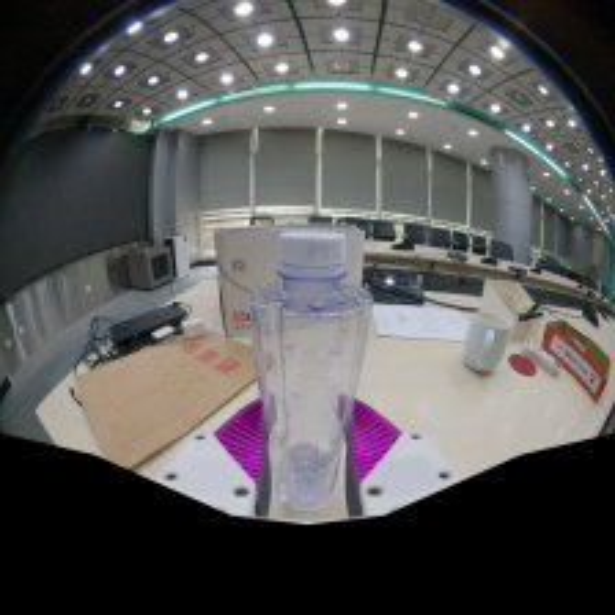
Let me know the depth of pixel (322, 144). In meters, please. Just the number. 4.41
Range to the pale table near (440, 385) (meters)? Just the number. 0.34
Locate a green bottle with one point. No green bottle in view.
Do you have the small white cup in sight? Yes.
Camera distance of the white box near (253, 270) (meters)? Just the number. 0.46
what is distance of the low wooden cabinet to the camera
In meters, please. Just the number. Low wooden cabinet not found.
